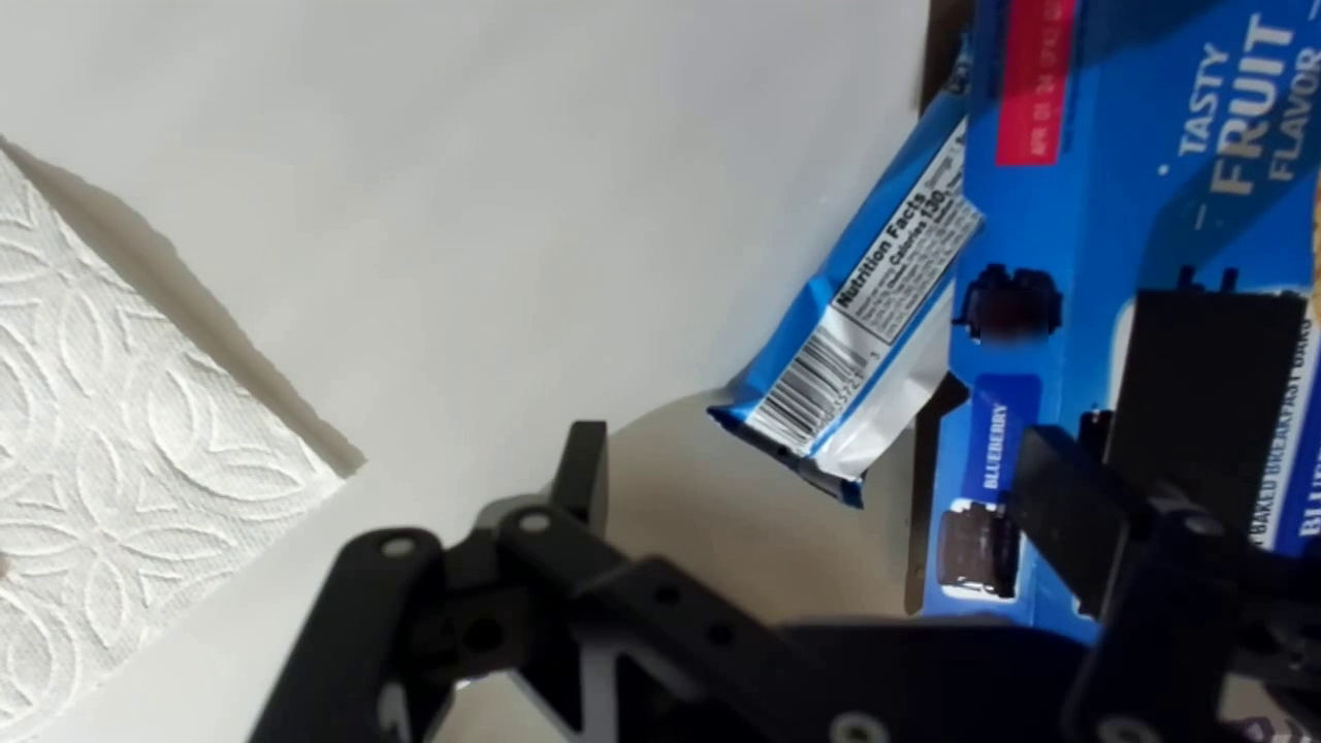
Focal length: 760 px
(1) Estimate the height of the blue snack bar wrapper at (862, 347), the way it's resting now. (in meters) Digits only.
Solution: 0.031
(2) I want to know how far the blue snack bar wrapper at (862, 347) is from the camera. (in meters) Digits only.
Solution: 0.193
